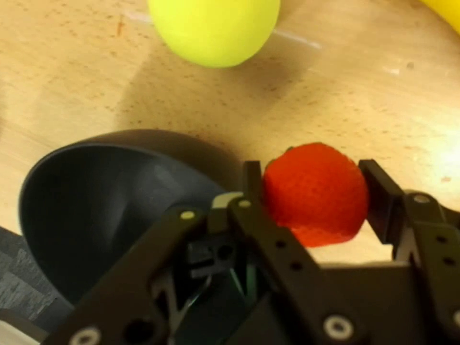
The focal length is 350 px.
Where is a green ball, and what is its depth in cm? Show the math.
Pixel: (214, 31)
Edge pixels: (159, 33), (270, 33)
Apparent span = 270 − 159 = 111 px
True span ≈ 5.3 cm
Depth = focal length × true span / apparent span = 350 × 5.3 / 111 = 16.7 cm
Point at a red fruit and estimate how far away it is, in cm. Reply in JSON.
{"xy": [316, 194], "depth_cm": 13.6}
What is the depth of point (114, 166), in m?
0.251
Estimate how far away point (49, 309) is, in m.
0.917
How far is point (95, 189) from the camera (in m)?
0.253
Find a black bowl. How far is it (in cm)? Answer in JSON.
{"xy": [101, 187], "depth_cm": 25.6}
